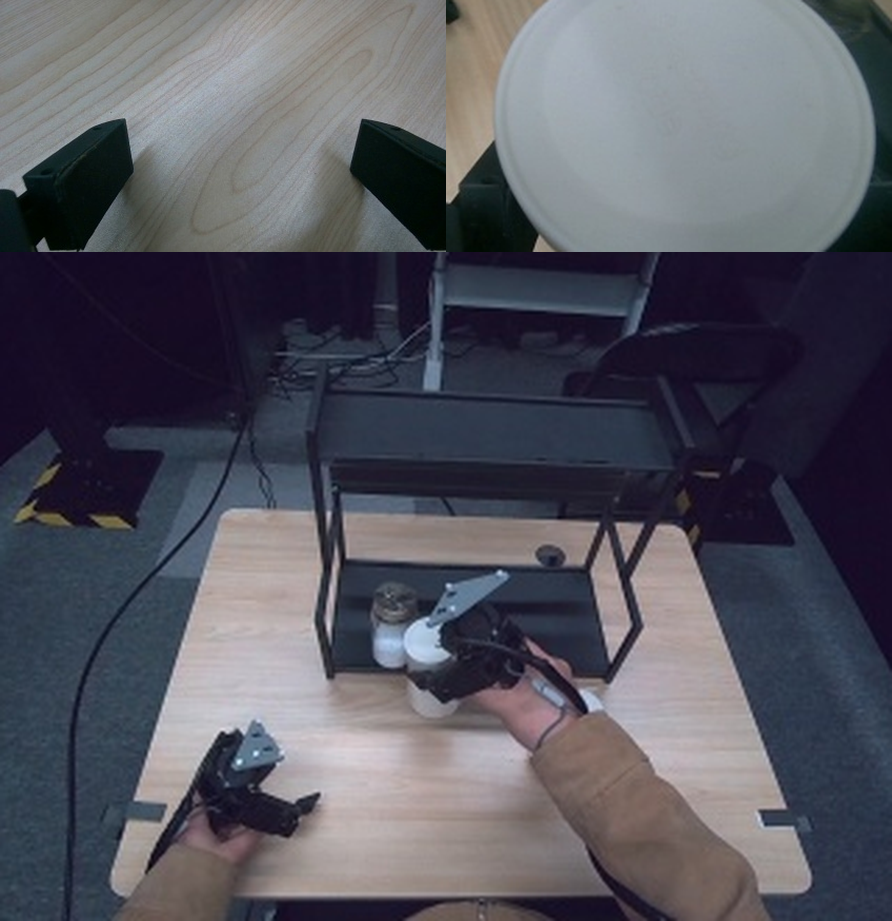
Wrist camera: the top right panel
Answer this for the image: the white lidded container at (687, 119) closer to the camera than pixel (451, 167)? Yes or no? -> yes
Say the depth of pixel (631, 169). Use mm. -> 71 mm
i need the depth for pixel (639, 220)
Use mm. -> 67 mm
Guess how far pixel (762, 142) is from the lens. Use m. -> 0.076 m
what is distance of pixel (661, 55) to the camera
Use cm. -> 8.1 cm
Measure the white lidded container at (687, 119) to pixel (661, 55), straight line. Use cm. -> 1.5 cm
